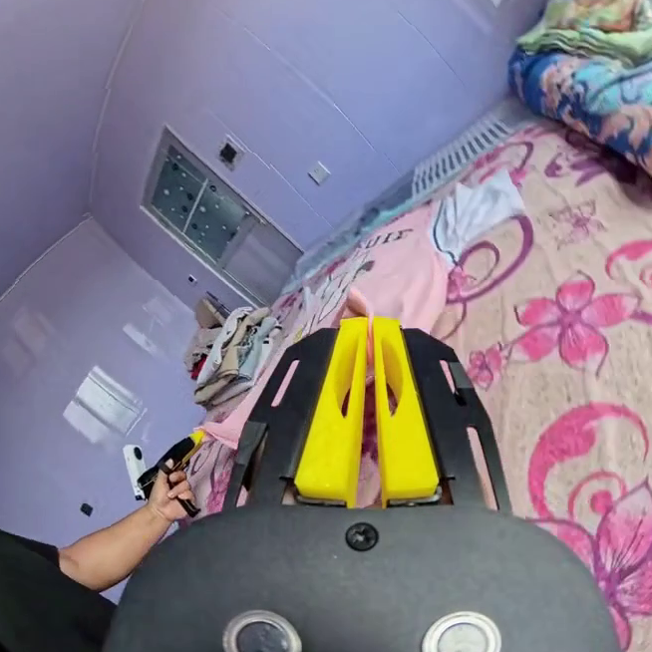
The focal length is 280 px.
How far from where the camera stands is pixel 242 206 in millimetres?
1770

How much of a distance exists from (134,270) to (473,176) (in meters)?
3.205

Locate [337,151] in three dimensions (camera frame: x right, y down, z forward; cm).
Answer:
(3.3, -89.9, 129.1)

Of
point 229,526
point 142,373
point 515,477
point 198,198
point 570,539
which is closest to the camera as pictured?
point 229,526

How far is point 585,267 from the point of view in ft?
0.664

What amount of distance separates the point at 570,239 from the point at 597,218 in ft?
0.157

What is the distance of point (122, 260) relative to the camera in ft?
8.470

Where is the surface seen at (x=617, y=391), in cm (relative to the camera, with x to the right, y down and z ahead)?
(20.0, 4.8, 12.3)

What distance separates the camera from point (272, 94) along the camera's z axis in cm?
115.7

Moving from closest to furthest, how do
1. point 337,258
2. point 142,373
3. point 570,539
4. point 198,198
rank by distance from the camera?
point 570,539 < point 337,258 < point 198,198 < point 142,373

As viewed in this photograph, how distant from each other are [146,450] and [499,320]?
2.917 metres

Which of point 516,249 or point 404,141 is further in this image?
point 404,141

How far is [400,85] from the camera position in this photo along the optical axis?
94.8 cm

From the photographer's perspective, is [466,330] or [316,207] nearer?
[466,330]

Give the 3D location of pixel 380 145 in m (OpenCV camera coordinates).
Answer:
(0.240, -0.887, 1.192)

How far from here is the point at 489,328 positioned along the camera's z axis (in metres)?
0.272

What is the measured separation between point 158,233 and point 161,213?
0.763 ft

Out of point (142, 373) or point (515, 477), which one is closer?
point (515, 477)

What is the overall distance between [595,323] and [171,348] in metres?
3.095

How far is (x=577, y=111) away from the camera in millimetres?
250

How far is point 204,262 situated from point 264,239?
71.4cm

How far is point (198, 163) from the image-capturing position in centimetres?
160.8

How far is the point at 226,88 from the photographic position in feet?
3.886
